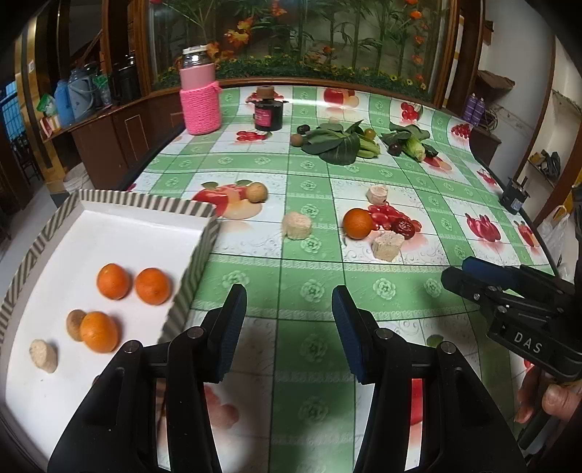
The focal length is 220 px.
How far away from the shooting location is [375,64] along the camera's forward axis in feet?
3.130

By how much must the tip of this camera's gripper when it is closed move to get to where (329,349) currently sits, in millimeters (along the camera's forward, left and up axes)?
(20, -31, -48)

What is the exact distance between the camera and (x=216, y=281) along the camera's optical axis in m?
0.187

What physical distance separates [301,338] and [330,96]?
53.6cm

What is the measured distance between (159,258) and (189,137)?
30.9cm

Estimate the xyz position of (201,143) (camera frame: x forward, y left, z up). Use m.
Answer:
(0.367, 0.160, 0.174)

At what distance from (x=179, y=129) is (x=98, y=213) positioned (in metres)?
0.283

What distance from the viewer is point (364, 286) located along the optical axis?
7.52 inches

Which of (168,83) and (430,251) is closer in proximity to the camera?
(430,251)

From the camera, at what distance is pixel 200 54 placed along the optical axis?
0.282 meters

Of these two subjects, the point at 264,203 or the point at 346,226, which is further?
the point at 264,203

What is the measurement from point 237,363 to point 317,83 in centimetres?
124.8

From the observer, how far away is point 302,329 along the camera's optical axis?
0.162 m

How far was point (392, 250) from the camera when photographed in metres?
0.200

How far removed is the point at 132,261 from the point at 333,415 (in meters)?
0.220

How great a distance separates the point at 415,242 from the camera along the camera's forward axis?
0.229 m

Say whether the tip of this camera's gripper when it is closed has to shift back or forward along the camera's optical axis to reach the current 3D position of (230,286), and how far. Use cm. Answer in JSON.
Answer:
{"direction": "forward", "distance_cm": 5.5}

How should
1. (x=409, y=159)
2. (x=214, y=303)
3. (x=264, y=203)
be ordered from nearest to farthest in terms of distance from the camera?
(x=214, y=303) → (x=264, y=203) → (x=409, y=159)

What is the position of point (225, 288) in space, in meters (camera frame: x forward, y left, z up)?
(0.183, 0.053, -0.043)

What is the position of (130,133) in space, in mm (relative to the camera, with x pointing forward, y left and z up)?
(989, 947, 624)

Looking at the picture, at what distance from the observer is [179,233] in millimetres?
213

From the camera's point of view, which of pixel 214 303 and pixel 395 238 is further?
pixel 395 238

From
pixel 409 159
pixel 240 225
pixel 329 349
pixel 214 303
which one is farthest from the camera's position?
pixel 409 159

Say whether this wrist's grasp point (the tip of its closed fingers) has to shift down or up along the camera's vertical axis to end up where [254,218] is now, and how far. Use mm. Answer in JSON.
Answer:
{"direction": "up", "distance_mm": 56}

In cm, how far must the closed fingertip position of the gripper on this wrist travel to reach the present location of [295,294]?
5.5

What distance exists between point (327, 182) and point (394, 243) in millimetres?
132

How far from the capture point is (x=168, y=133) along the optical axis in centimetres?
39.8
